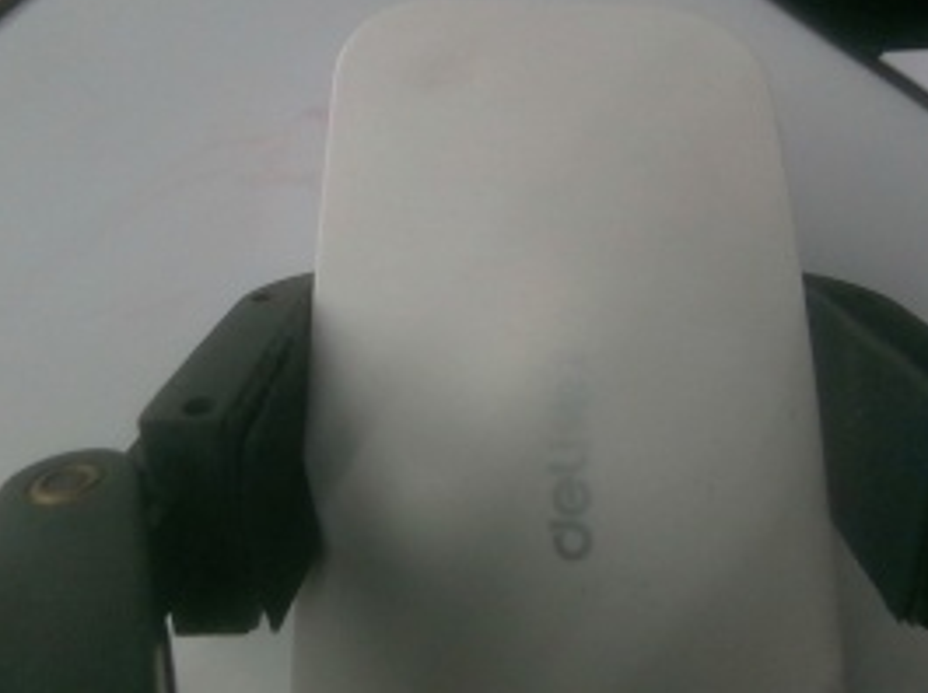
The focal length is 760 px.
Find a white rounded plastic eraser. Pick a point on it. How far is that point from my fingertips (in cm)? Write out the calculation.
Where the fingertips would meet: at (548, 330), depth: about 11.4 cm
White rounded plastic eraser: at (569, 467), depth: about 8.6 cm
Forward = object depth - fingertip depth = 8.6 - 11.4 = -2.8 cm
Right of the fingertips: about 0.0 cm
Down from the fingertips: about 1.4 cm
Straight-line distance = sqrt(forward^2 + right^2 + down^2) = sqrt((-2.8)^2 + 0.0^2 + 1.4^2) = 3.1 cm
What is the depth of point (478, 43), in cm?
10.7
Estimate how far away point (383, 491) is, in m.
0.09
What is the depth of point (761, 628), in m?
0.08
